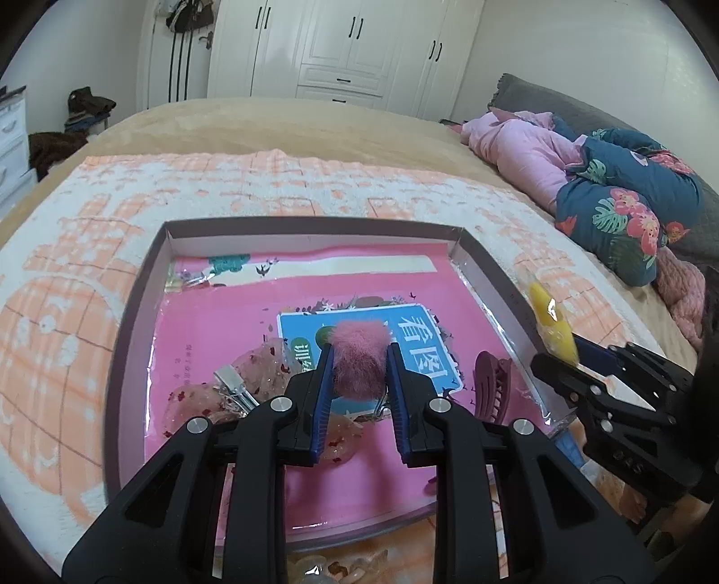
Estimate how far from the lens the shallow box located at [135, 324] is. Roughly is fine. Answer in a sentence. The range from the camera to the shallow box located at [135, 324] is 13 cm.
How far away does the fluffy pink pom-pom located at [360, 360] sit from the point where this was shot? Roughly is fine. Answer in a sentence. The z-distance from the camera to the fluffy pink pom-pom located at [360, 360] is 11 cm.
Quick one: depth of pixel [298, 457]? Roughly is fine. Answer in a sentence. In this image, the depth of pixel [298, 457] is roughly 6 cm.
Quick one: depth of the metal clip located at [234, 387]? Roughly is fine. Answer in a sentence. From the viewpoint of this photo, the metal clip located at [234, 387] is 12 cm away.
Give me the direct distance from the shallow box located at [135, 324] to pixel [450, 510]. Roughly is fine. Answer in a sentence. The segment joining the shallow box located at [135, 324] and pixel [450, 510] has a length of 18 cm.
